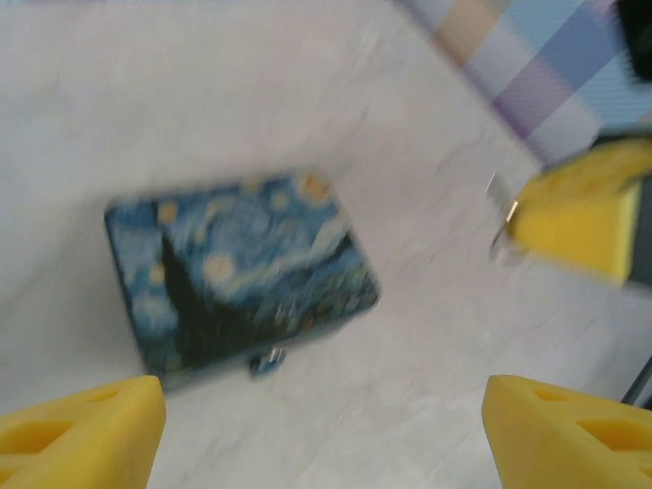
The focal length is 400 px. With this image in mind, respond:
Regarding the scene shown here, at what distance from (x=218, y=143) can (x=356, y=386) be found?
0.28 m

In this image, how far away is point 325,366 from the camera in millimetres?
346

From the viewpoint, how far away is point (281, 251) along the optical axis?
11.70 inches

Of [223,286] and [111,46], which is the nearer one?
[223,286]

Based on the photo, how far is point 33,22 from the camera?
412 mm

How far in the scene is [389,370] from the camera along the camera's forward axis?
1.198ft

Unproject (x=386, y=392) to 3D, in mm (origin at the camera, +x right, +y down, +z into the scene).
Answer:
(59, 130, 353)

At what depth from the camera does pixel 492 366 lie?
0.41 metres

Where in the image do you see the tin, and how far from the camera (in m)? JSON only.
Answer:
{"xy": [239, 275], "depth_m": 0.277}

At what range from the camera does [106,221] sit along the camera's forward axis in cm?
26.2

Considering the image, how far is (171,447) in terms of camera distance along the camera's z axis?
0.914 ft

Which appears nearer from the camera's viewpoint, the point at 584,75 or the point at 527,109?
the point at 584,75

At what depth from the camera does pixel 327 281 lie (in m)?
0.30

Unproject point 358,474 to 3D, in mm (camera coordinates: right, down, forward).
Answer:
(30, 180, 313)

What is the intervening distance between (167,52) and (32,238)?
0.880ft

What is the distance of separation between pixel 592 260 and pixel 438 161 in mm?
418

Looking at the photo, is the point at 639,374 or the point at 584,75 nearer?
the point at 639,374

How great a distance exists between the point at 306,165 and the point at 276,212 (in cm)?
15.3

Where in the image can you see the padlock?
(268, 359)
